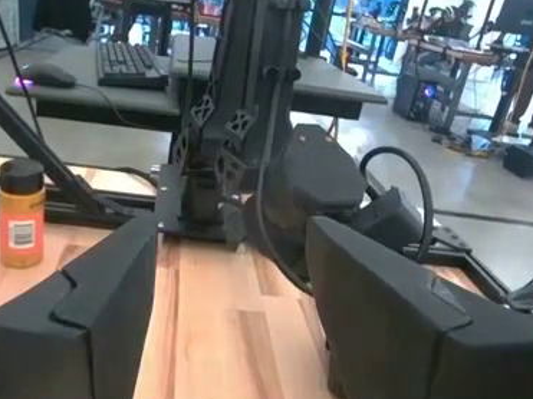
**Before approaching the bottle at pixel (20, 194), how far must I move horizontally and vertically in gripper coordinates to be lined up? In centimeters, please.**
Left: 19.3 cm; down: 15.3 cm

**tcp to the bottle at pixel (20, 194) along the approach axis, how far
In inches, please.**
13.2 in

